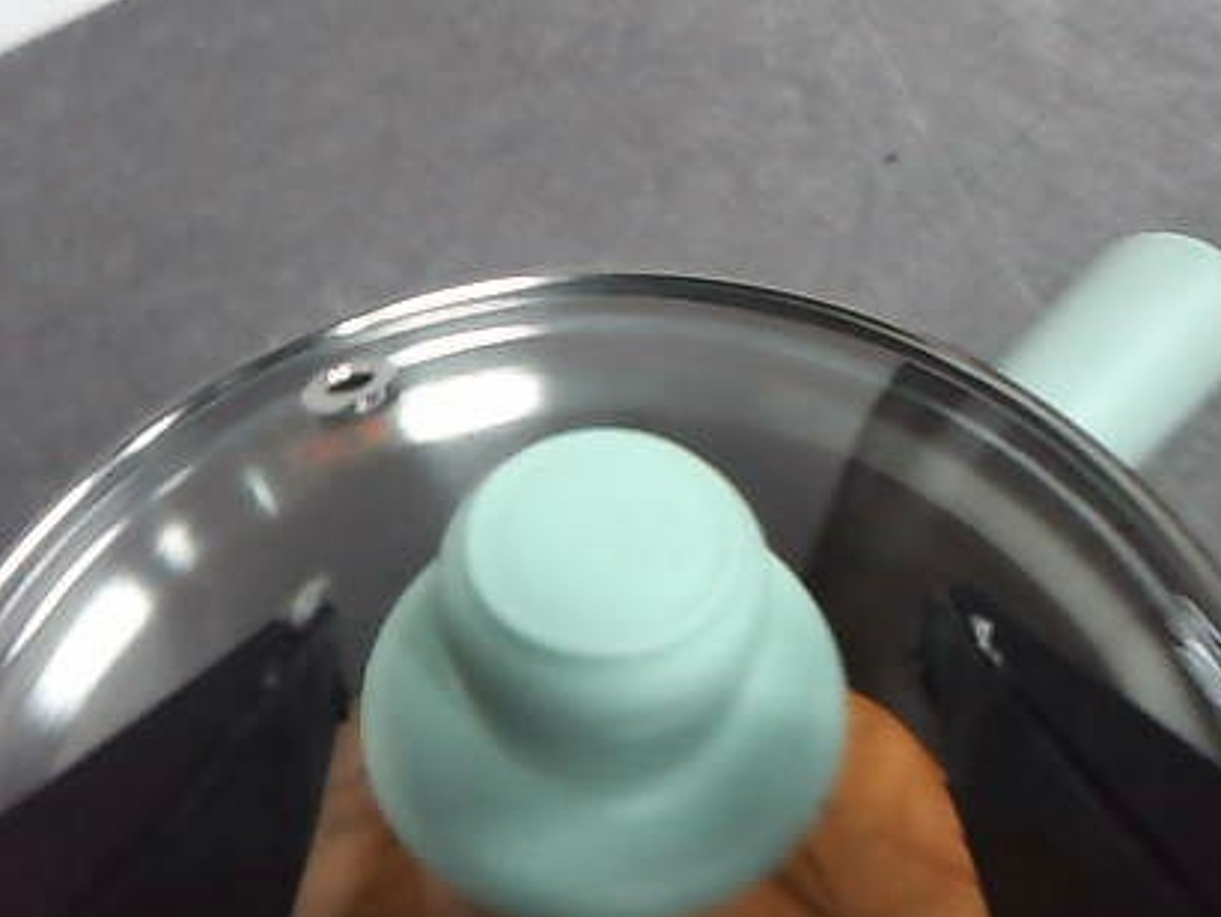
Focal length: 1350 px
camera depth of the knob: 12 centimetres
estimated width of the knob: 4 centimetres
